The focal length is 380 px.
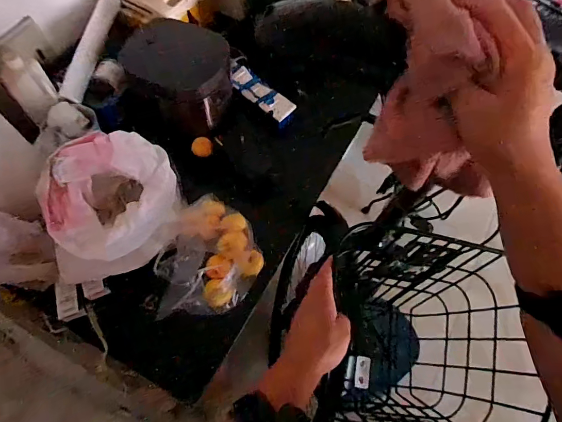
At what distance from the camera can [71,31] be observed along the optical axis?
124.4cm

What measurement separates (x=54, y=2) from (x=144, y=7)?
26.9 centimetres

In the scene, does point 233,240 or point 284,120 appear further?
point 284,120

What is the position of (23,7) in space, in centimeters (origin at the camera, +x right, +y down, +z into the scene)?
(-76.1, -60.2, 112.9)

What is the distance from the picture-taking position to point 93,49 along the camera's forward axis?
4.118 ft

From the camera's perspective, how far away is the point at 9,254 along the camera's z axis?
35.62 inches

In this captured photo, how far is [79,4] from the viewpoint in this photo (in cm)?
123.4

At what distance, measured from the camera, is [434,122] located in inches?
12.11

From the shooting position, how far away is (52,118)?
1.043 m

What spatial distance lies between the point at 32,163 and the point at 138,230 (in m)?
0.399

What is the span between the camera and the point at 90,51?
124.5cm

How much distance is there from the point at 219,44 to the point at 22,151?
2.255 ft

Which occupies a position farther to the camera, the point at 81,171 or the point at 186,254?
the point at 186,254

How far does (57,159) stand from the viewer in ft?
2.711

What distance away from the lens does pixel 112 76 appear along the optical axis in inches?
47.57

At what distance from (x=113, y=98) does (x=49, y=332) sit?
714 mm

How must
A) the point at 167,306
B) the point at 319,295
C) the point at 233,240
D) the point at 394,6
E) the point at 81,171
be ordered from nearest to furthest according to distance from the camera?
the point at 394,6, the point at 319,295, the point at 81,171, the point at 167,306, the point at 233,240

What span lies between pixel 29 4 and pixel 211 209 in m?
0.827

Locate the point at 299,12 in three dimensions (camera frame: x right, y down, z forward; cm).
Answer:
(6.5, -68.3, 131.0)

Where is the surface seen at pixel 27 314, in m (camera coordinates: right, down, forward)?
(-0.646, 0.263, 0.971)

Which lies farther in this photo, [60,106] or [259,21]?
[259,21]

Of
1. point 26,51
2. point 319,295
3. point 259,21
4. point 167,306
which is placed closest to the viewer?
point 319,295

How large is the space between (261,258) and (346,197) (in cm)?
71.7
